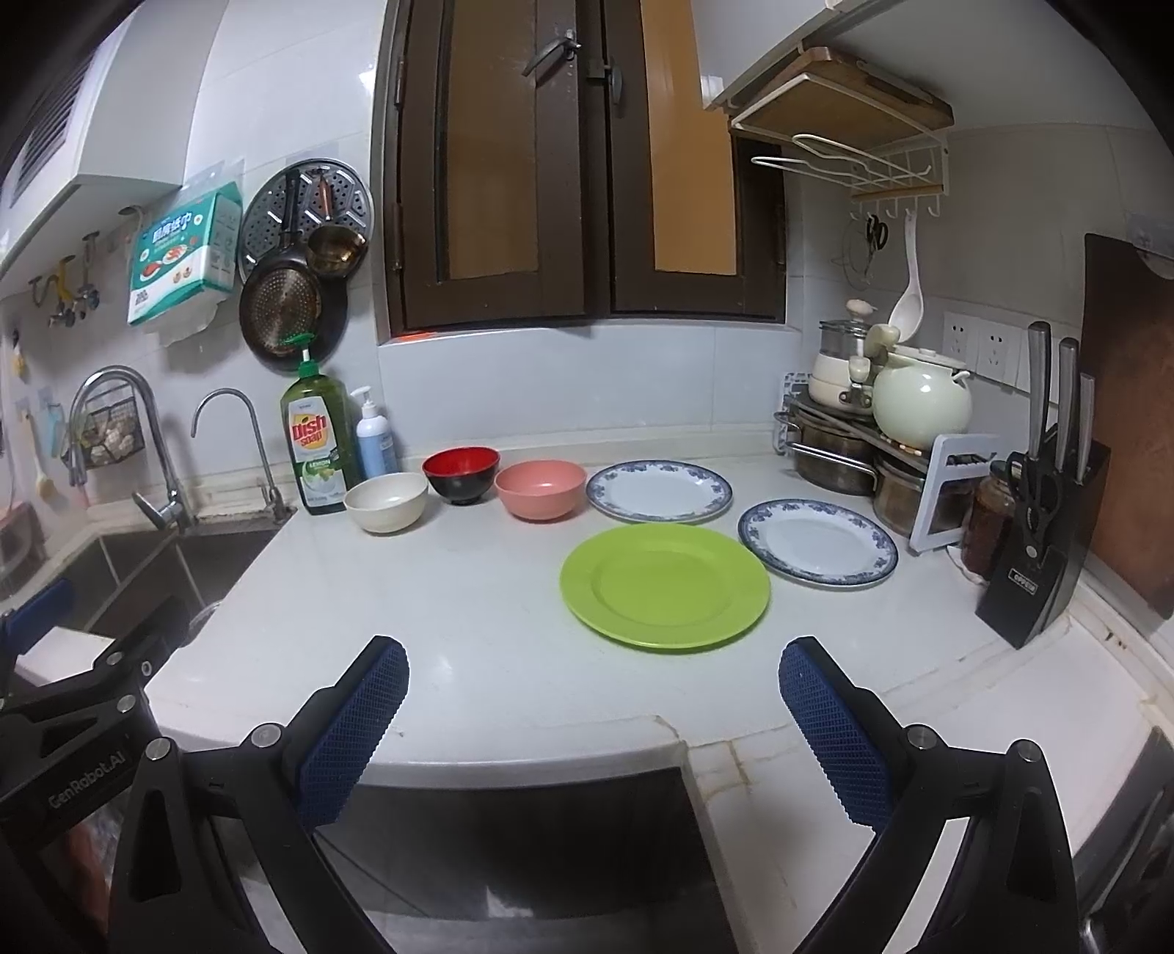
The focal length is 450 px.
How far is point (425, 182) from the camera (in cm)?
59.2
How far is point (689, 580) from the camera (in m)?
0.471
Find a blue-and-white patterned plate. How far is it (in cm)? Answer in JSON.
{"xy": [821, 544], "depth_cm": 52.5}
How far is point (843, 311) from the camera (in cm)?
71.3
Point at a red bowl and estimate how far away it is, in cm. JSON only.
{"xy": [462, 488], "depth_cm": 62.4}
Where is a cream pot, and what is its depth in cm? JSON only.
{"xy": [919, 392], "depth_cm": 44.3}
